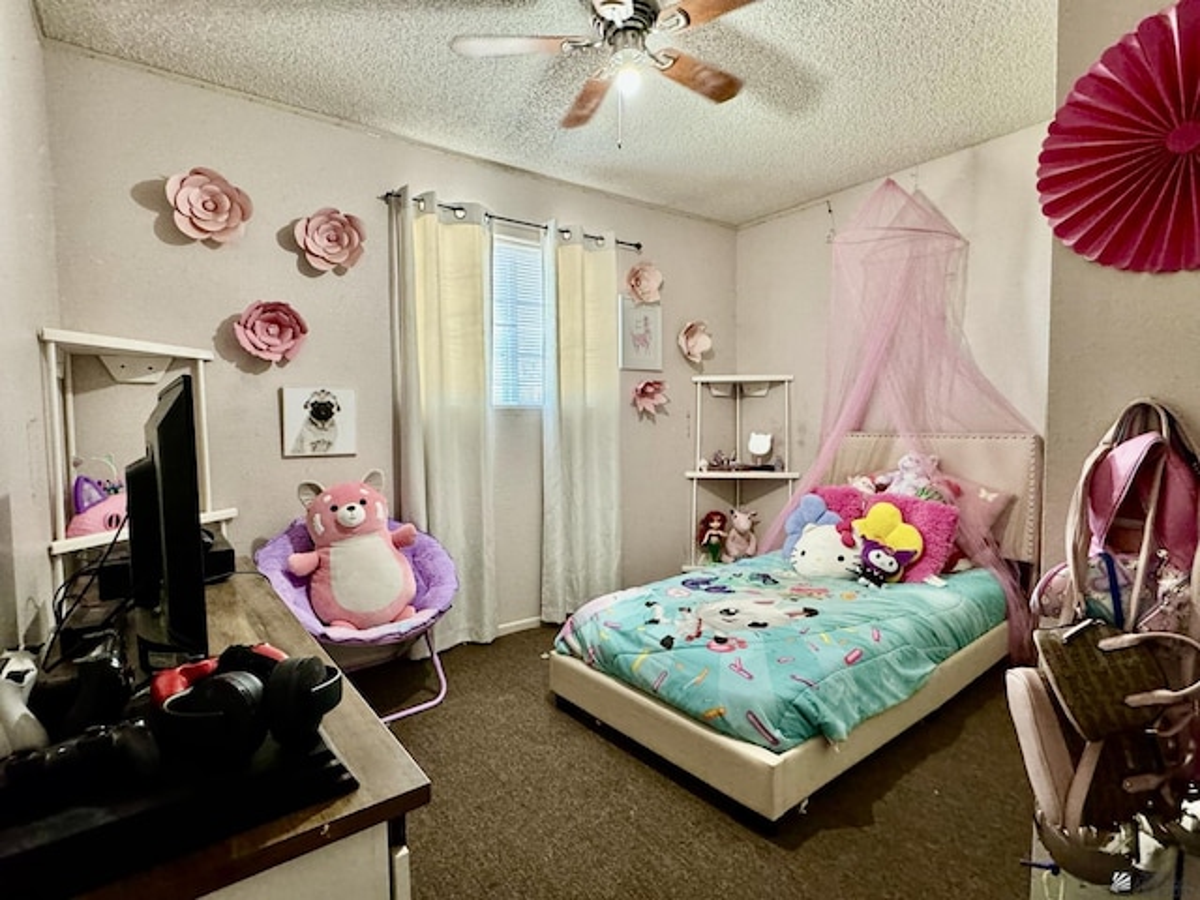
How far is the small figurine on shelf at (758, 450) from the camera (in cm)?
391.0
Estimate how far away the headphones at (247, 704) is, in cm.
70.6
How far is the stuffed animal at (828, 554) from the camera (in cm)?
268.8
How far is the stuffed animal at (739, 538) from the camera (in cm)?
388.1
